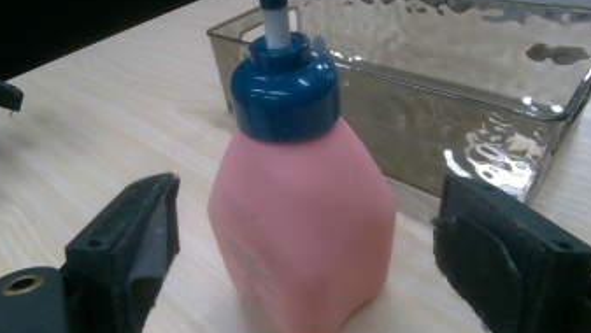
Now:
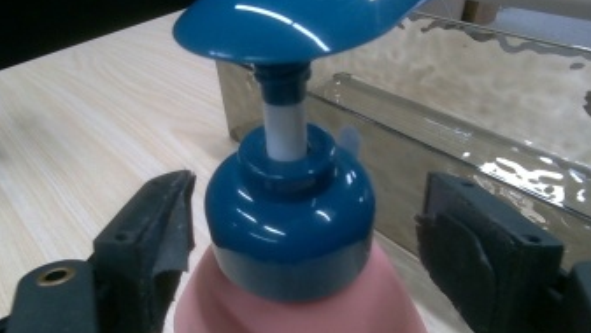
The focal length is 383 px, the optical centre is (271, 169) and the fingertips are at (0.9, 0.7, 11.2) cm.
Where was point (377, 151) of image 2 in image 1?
[354, 94]
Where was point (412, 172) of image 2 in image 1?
[382, 103]
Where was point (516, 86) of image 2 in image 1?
[465, 40]
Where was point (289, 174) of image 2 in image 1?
[285, 52]
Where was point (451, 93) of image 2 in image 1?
[414, 54]
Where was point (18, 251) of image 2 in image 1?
[60, 214]
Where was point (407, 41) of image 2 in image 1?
[375, 14]
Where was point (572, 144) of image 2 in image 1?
[520, 85]
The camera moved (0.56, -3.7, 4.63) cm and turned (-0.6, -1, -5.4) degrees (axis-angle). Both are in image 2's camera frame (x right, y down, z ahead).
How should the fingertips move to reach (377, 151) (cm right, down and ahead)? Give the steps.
Same point in image 1: (354, 94)
Lens distortion: small
Corrected for the turn = (354, 94) rotated by (0.6, 1, 5.4) degrees = (368, 98)
Parallax in y = 98 − 151 = -53 px
Pixels from centre = 98 − 169 = -71 px
Depth = (focal length × move down − pixels from centre × move ahead) ÷ parallax = (383 × (-3.7) − (-71) × 4.63) ÷ (-53) = (-1417.1 − (-328.73)) ÷ (-53) = -1088.37 ÷ (-53) = 20.5 cm
Right of the camera = (x − centre x) × depth ÷ focal length = (377 − 271) × 20.5 ÷ 383 = 5.7 cm
Down from the camera = (y − centre y) × depth ÷ focal length = (151 − 169) × 20.5 ÷ 383 = -1.0 cm
From the fingertips = (right, down, depth) − fingertips = (5.7, -1.0, 20.5) − (0.9, 0.7, 11.2) = (4.8, -1.7, 9.3) cm
Is that point where the fingertips would close? no
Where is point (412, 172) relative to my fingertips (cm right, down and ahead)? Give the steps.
Same point in image 1: (382, 103)
Lens distortion: small
Corrected for the turn = (382, 103) rotated by (0.6, 1, 5.4) degrees = (395, 110)
Parallax in y = 110 − 172 = -62 px
Pixels from centre = 110 − 169 = -59 px
Depth = (focal length × move down − pixels from centre × move ahead) ÷ parallax = (383 × (-3.7) − (-59) × 4.63) ÷ (-62) = (-1417.1 − (-273.17)) ÷ (-62) = -1143.93 ÷ (-62) = 18.5 cm
Right of the camera = (x − centre x) × depth ÷ focal length = (412 − 271) × 18.5 ÷ 383 = 6.8 cm
Down from the camera = (y − centre y) × depth ÷ focal length = (172 − 169) × 18.5 ÷ 383 = 0.1 cm
From the fingertips = (right, down, depth) − fingertips = (6.8, 0.1, 18.5) − (0.9, 0.7, 11.2) = (5.9, -0.6, 7.3) cm
Is that point where the fingertips would close? no
